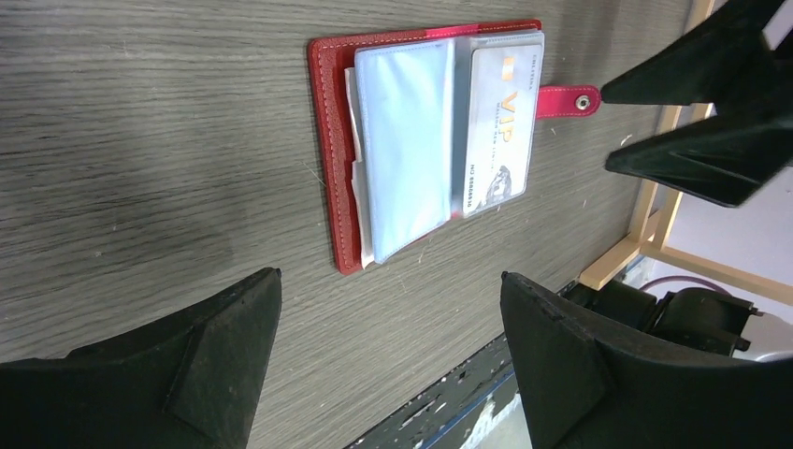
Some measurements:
How much space is there between your fingertips and the pale VIP credit card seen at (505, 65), in millimetres? -> 128
How much space is there between your fingertips and the wallet seen at (414, 200), in millimetres? -> 62
